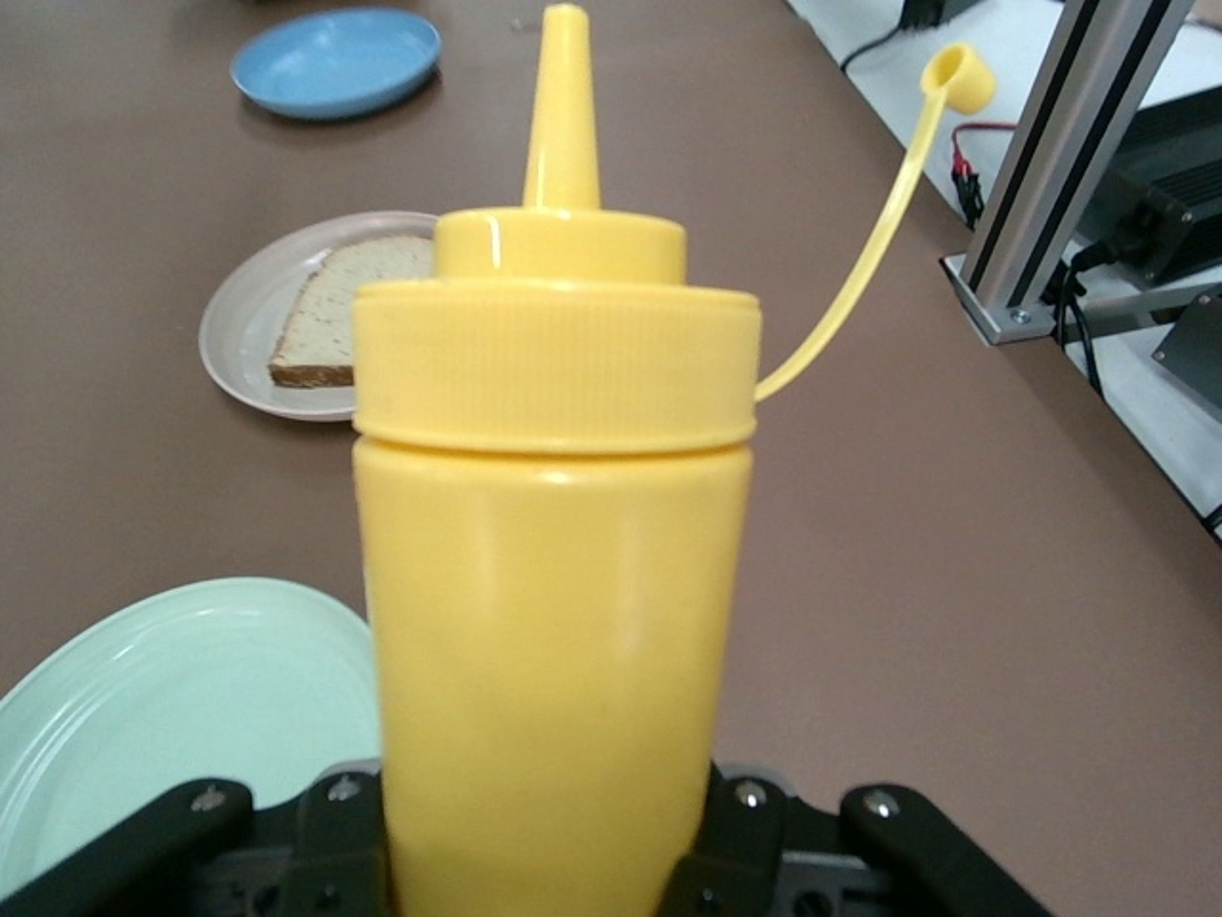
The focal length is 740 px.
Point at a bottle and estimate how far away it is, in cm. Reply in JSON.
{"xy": [558, 392], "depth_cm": 7.9}
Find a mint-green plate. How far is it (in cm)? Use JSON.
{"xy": [239, 679], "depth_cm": 34.2}
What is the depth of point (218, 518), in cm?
41.2
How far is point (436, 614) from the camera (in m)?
0.09
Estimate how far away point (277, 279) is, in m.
0.51
